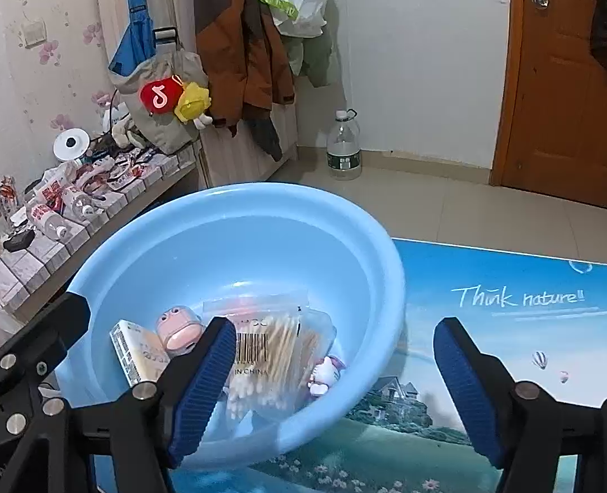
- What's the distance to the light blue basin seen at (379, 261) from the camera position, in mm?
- Somewhere near 229 millimetres.
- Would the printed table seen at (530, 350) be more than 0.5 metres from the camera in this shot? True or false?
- False.
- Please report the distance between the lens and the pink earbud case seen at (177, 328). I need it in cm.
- Roughly 27.8 centimetres from the viewpoint.
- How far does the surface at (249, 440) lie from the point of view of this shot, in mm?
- The camera is 136 millimetres from the surface at (249, 440).
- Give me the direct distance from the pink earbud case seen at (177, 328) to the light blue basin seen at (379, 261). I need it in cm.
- Somewhere around 18.0 centimetres.
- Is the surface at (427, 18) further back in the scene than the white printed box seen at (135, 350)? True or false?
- True.
